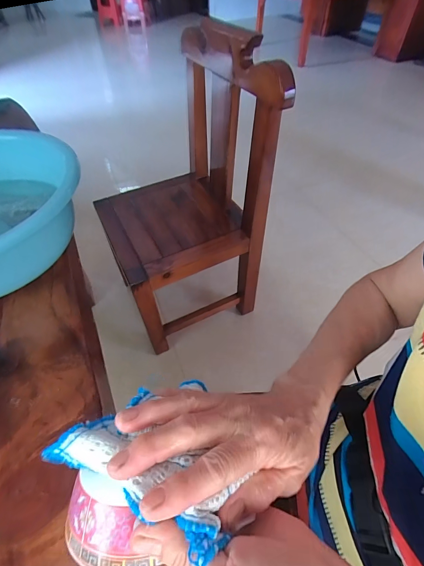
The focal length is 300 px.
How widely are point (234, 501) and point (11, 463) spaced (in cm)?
22.9

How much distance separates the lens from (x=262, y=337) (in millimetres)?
1187

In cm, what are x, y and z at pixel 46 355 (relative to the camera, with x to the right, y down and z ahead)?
(-19.1, 8.4, 34.1)

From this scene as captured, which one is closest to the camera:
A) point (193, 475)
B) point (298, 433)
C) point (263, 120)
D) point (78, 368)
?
point (193, 475)

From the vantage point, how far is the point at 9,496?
10.18 inches

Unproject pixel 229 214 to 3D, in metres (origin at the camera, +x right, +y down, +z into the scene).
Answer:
(0.057, -0.224, 0.964)

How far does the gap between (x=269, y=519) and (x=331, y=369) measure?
0.428 feet

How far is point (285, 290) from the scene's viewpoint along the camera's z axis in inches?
50.99

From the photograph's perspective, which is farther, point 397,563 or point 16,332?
point 16,332

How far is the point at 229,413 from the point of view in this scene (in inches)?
7.79

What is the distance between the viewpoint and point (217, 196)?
100.8 cm

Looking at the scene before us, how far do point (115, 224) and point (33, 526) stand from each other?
2.626 feet

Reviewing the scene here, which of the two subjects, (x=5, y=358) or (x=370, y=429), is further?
(x=5, y=358)

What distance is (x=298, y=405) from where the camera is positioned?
23.0 cm

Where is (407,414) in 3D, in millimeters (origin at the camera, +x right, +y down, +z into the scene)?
(154, 103, 233)

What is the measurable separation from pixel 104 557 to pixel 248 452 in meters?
0.095

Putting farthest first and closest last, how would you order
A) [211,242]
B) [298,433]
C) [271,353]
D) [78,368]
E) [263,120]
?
[271,353] → [211,242] → [263,120] → [78,368] → [298,433]

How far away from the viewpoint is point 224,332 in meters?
1.175

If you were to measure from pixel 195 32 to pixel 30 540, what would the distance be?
3.259 ft

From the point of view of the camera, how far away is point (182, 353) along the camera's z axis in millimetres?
1108

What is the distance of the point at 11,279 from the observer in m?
0.376

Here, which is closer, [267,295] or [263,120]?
[263,120]

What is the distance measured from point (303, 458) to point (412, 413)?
0.103 meters
